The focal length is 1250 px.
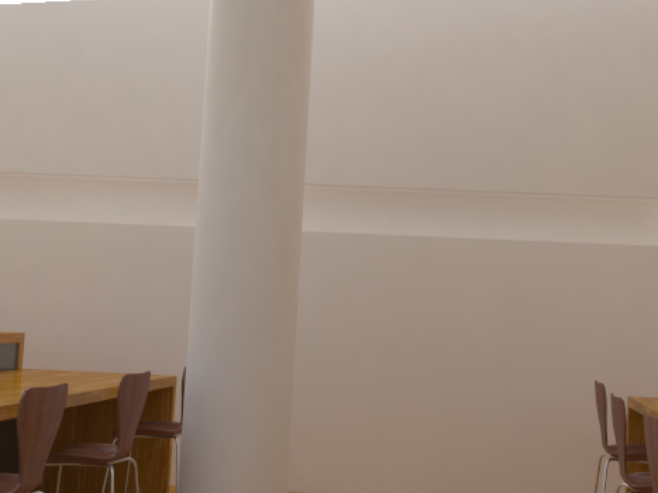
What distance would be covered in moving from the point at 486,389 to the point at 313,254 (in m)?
1.17

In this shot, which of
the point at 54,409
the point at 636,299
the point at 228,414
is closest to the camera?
the point at 54,409

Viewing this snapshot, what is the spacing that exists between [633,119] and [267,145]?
254cm

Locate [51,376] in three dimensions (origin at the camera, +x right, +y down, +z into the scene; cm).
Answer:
(-125, 59, 582)

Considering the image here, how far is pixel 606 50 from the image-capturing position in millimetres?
6655

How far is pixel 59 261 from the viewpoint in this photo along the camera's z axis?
6.96 m

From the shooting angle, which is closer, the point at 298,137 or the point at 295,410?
the point at 298,137

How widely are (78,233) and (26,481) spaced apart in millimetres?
3319

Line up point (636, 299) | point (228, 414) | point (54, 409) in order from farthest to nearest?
point (636, 299) > point (228, 414) > point (54, 409)

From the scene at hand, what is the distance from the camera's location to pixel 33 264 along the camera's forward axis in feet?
22.9

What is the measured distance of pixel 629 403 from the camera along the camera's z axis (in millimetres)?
5996

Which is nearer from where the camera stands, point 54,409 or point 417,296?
point 54,409

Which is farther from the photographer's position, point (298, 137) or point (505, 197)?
point (505, 197)

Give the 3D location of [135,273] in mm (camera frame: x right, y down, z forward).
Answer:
(-1042, 145, 6900)

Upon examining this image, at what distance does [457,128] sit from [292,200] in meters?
1.98

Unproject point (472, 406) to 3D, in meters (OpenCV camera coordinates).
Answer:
(0.76, 0.84, 6.63)

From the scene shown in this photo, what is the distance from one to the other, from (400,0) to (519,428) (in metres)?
2.40

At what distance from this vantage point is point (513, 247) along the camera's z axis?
665 cm

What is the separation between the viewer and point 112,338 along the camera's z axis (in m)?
6.89

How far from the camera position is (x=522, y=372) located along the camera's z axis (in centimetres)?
661

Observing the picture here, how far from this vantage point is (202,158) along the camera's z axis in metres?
5.05

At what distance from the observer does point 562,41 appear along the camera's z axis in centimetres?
669

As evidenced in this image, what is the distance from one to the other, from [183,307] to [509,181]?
189 cm
